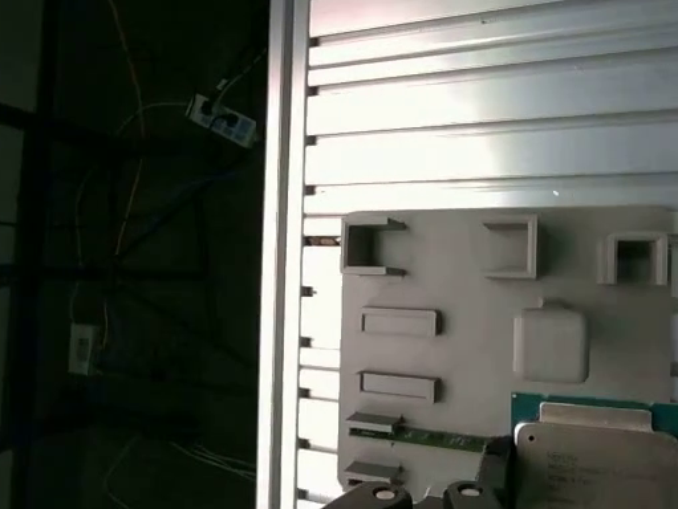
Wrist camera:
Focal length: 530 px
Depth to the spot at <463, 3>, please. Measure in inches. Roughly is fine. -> 13 inches
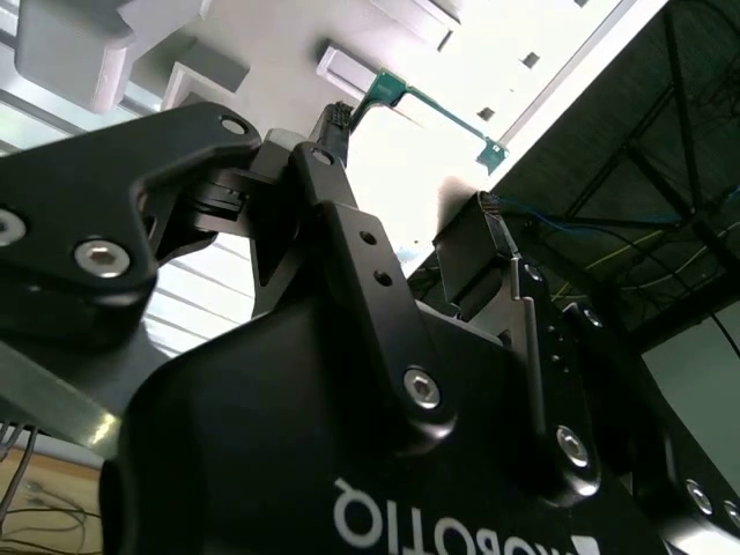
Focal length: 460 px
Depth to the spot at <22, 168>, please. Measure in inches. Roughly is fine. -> 3 inches
